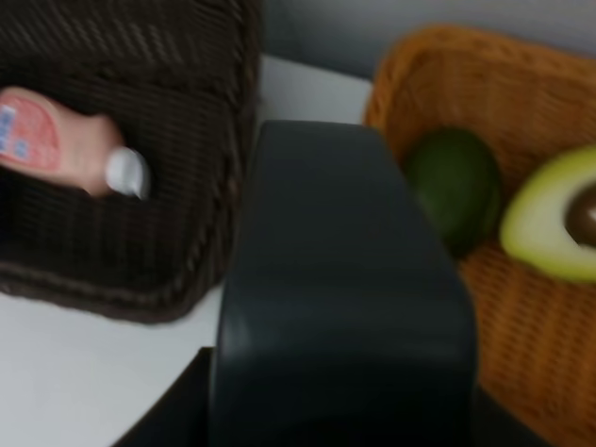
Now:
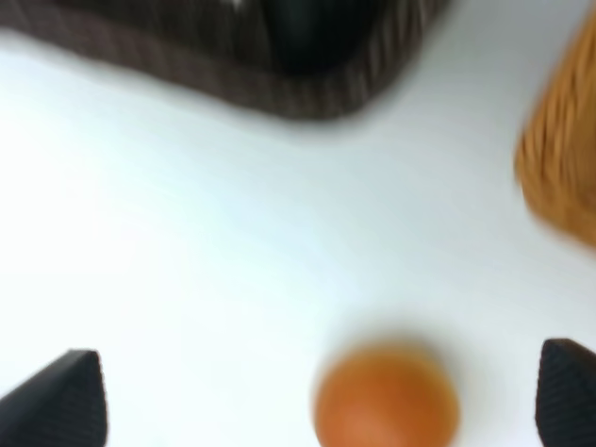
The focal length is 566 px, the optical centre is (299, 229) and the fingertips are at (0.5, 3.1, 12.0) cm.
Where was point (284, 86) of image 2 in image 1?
[139, 299]
